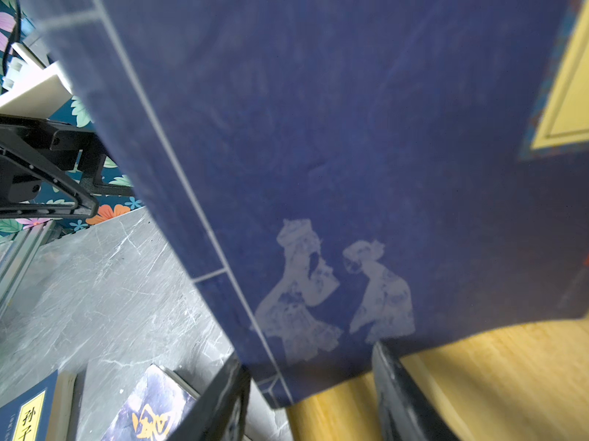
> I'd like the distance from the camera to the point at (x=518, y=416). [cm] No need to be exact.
The point at (x=518, y=416) sits about 9 cm away.
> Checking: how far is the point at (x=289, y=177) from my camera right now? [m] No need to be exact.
Depth: 0.05 m.
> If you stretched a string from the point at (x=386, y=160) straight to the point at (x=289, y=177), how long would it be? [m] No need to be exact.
I get 0.02 m.
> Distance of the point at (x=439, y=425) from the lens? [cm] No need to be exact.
6 cm or so.
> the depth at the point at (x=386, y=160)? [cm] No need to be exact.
5 cm or so.
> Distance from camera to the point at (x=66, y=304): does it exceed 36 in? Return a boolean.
false
